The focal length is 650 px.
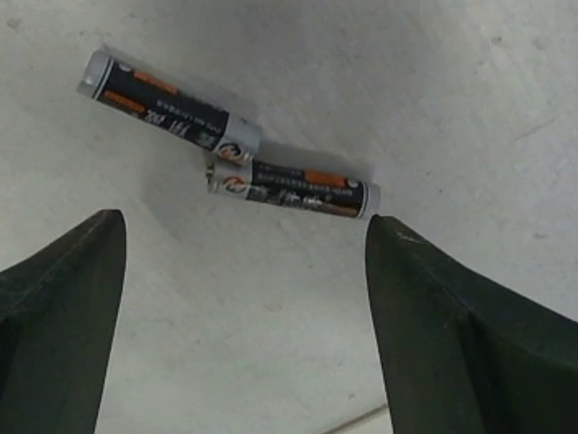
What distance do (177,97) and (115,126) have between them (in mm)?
20

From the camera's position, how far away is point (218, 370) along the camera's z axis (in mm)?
208

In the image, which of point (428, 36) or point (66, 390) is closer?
point (66, 390)

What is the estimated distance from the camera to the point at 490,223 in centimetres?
17.9

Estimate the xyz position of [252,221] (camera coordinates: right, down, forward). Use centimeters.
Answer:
(-1.0, 0.1, 17.2)

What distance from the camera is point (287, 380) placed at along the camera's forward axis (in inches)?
8.43

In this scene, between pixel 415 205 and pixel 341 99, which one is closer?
pixel 341 99

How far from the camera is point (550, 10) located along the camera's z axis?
0.141 meters

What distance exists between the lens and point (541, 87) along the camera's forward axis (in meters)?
0.153

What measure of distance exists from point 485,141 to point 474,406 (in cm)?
9.3

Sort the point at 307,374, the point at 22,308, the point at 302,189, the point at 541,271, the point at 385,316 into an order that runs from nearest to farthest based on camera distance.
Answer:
the point at 22,308
the point at 385,316
the point at 302,189
the point at 541,271
the point at 307,374

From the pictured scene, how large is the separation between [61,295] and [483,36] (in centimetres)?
10.5

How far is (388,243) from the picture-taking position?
130 millimetres

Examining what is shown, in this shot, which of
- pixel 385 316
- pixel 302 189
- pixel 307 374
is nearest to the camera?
pixel 385 316

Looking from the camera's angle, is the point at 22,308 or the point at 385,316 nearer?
the point at 22,308

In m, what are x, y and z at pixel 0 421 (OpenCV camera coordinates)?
(-0.035, 0.025, 0.080)

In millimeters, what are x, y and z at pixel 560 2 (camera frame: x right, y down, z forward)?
(60, -47, 140)

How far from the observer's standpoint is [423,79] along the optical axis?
0.489 feet

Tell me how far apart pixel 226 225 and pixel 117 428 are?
0.096 m

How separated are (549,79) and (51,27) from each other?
0.376ft

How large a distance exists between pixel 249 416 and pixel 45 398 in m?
0.136

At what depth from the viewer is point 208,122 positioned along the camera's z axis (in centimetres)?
14.3

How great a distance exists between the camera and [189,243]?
17.5cm
